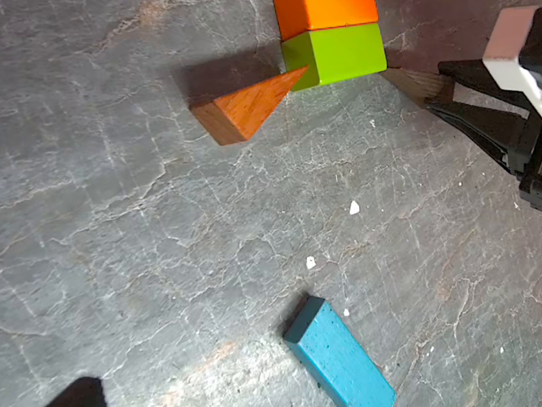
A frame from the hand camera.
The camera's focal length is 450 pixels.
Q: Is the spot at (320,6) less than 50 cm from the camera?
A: yes
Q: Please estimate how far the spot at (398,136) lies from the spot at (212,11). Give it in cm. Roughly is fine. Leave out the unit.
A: 16
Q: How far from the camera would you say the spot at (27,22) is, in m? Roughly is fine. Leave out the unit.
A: 0.20
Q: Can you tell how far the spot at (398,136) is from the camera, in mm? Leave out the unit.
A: 333
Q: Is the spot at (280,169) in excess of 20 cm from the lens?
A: yes
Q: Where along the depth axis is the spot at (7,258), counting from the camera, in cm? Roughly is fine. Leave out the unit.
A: 21
